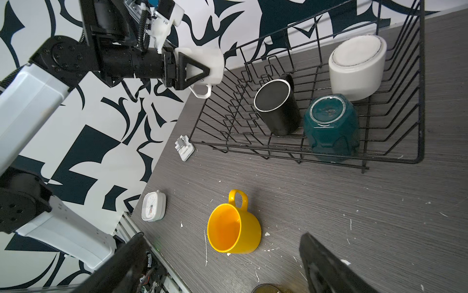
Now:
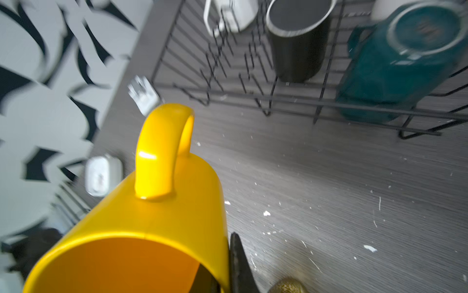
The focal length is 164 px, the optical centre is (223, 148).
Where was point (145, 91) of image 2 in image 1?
[185, 145]
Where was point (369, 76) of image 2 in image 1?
[309, 134]
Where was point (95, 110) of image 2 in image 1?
[152, 159]
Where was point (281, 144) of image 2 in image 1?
[277, 179]
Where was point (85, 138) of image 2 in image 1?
[143, 179]
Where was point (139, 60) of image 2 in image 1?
[183, 124]
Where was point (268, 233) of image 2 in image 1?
[268, 250]
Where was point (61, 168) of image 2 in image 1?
[125, 201]
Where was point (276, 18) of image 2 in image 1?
[258, 102]
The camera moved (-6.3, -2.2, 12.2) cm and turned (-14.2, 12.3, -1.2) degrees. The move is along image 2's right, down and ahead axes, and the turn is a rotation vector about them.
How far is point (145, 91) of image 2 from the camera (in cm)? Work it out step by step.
In image 1: (185, 145)
Lens distortion: small
Corrected for the turn = (185, 145) rotated by (14.2, -12.3, 1.2) degrees = (143, 100)
Disparity in y = 100 - 91 = 9 px, too small to triangulate
Estimated depth ≈ 46.9 cm
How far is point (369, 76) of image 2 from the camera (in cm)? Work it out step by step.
In image 1: (309, 134)
Lens distortion: small, but non-square pixels can throw off triangulation
Estimated depth ≈ 16.6 cm
